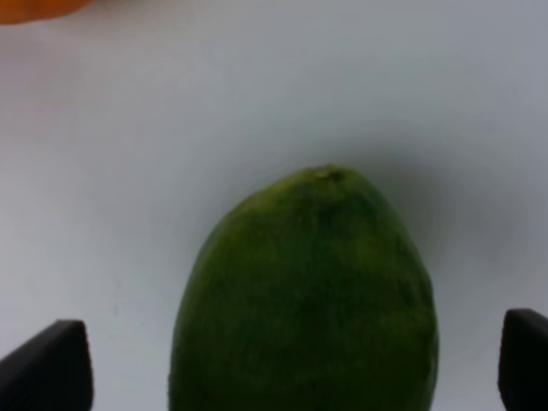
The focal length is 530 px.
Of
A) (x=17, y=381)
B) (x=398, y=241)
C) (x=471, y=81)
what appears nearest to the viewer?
(x=17, y=381)

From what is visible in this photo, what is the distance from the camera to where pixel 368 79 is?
150 millimetres

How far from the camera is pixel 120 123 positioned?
6.19 inches

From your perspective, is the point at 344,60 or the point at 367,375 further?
the point at 344,60

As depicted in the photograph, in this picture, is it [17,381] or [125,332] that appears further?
[125,332]

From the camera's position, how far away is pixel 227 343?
10.7 cm

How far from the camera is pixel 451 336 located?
0.17 meters

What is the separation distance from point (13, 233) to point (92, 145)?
0.127ft

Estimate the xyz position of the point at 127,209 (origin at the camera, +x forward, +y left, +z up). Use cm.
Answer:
(16.4, 4.4, -0.1)

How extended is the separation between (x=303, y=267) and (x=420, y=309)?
2.7cm

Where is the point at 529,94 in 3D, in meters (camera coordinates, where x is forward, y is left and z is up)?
(0.149, -0.071, 0.031)

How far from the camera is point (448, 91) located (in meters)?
0.15

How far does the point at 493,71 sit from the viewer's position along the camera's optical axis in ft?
0.48

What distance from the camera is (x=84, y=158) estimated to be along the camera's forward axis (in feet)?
0.53

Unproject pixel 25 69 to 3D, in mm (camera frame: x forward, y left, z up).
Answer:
(154, 71, 39)

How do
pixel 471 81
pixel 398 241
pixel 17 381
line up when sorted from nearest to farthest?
1. pixel 17 381
2. pixel 398 241
3. pixel 471 81

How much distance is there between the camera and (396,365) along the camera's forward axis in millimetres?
106

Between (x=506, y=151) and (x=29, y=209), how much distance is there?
0.14 meters

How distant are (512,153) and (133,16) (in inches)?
4.44

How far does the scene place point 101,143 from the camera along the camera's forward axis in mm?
159

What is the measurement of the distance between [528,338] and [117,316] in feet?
0.40

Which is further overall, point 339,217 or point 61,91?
point 61,91

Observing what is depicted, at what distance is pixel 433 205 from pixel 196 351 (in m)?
0.09
